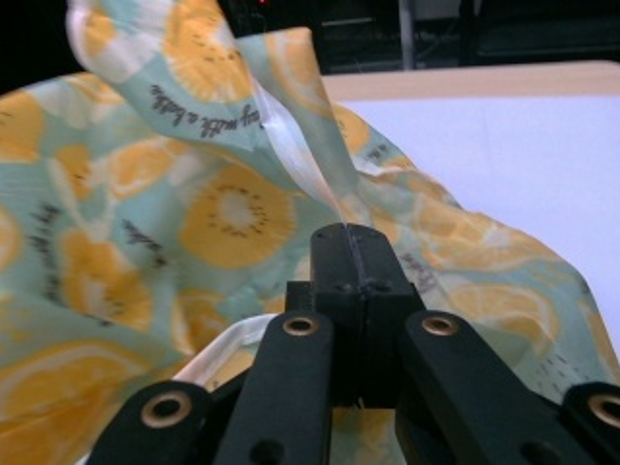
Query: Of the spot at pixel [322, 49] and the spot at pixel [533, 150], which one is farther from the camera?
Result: As for the spot at pixel [533, 150] and the spot at pixel [322, 49], the farther away is the spot at pixel [322, 49].
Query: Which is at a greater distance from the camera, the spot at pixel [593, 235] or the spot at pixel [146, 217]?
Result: Between the spot at pixel [146, 217] and the spot at pixel [593, 235], the one that lies farther from the camera is the spot at pixel [593, 235].
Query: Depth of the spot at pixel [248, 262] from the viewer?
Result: Judging by eye, the spot at pixel [248, 262] is 167 millimetres from the camera.
